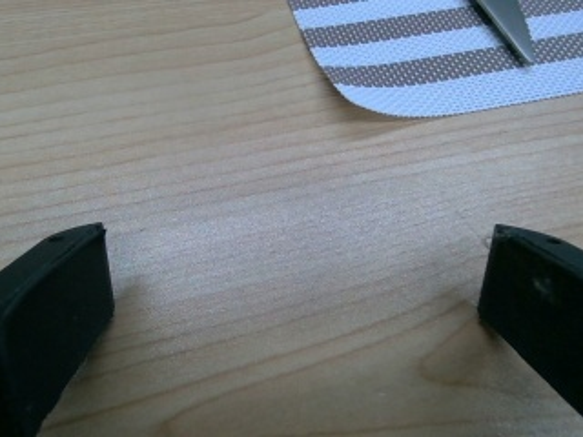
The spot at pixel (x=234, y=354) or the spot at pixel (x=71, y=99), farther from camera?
The spot at pixel (x=71, y=99)
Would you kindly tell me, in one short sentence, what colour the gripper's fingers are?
The gripper's fingers are black.
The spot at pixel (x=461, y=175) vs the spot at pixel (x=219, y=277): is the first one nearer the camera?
No
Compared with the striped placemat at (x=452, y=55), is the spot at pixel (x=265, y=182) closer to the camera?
Yes
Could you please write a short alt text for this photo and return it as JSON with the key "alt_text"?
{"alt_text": "Two gripper fingers over a wooden table, with the corner of a striped placemat and the end of a metal object at the top right."}
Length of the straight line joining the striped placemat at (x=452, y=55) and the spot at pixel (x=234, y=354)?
12.4 centimetres
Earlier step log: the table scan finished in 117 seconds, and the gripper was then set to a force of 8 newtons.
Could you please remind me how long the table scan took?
117 seconds
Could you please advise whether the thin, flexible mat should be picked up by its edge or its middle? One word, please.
Edge
